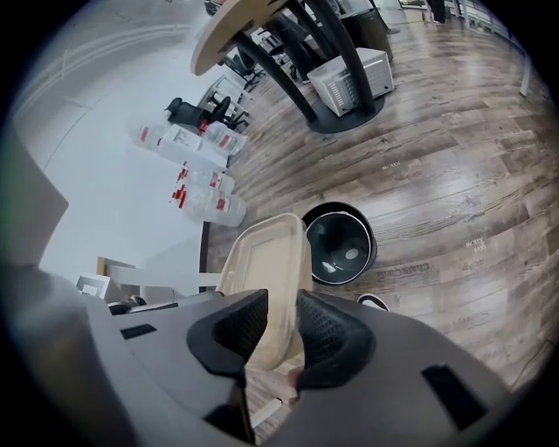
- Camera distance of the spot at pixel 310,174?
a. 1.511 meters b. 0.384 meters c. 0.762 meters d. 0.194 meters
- c. 0.762 meters
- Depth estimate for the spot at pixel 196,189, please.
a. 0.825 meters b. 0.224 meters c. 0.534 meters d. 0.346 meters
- a. 0.825 meters
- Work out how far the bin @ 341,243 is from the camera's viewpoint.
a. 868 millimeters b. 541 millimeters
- b. 541 millimeters
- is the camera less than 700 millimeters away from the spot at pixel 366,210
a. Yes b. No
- a. Yes
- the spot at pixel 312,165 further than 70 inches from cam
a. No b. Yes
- a. No
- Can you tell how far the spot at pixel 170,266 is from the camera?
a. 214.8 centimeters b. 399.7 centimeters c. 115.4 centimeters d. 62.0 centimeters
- c. 115.4 centimeters
